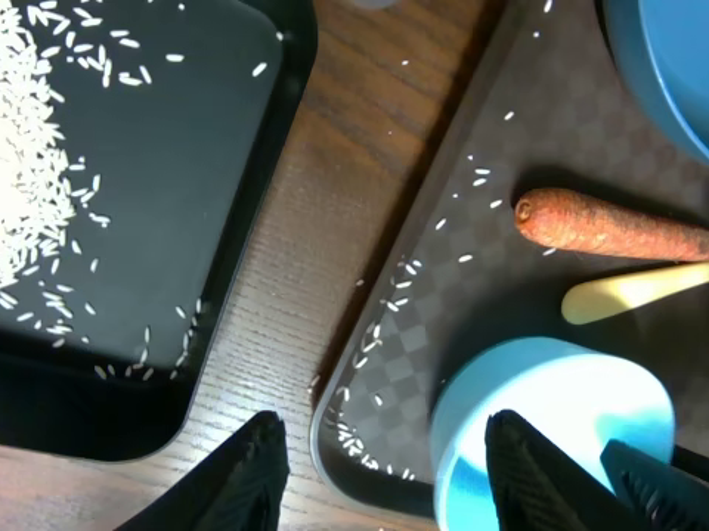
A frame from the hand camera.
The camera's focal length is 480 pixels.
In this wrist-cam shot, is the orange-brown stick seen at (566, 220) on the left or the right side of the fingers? Right, that's it.
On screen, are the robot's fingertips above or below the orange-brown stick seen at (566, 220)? The robot's fingertips appear below the orange-brown stick seen at (566, 220) in the camera image.
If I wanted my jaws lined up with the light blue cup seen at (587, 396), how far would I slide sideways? 10.1cm right, roughly.
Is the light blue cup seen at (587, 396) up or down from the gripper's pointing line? The gripper should go down.
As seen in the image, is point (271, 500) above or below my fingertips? In the image, point (271, 500) is below the fingertips.
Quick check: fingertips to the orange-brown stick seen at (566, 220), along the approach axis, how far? 12.1cm.
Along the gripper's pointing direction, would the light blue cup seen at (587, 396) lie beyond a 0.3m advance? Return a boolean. false
